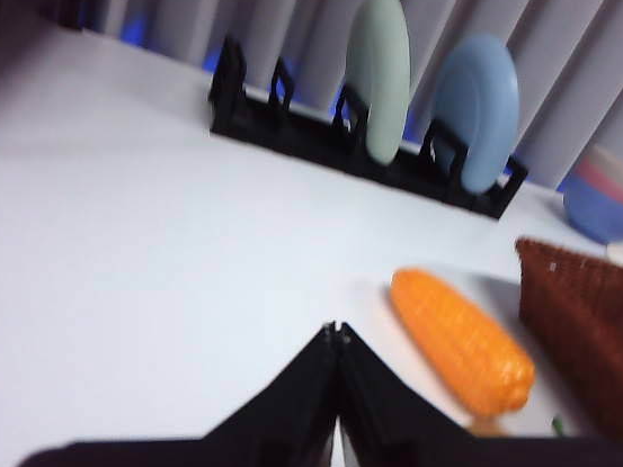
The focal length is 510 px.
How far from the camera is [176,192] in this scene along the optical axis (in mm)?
428

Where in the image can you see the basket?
[611, 339]

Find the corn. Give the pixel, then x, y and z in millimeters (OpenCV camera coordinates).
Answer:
[460, 341], at (98, 72, 334)

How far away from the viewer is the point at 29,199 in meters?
0.347

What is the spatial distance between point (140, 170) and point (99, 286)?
0.157m

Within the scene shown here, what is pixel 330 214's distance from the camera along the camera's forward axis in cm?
51.1

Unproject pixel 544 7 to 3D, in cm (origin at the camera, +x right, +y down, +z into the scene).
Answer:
(37.0, -35.9, 80.1)

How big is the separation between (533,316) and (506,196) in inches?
10.94

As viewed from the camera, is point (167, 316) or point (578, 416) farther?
point (578, 416)

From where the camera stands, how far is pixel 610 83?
86.9 cm

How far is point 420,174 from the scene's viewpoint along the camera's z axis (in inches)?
26.33

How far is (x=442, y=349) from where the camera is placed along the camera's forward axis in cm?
34.3

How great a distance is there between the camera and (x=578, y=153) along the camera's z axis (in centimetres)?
93.9

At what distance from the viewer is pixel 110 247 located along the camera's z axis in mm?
338

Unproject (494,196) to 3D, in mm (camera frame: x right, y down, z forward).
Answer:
(252, -51, 695)

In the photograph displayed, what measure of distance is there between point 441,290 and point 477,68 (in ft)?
1.146

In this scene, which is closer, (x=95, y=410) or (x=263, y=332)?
(x=95, y=410)

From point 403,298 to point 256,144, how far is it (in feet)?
0.924
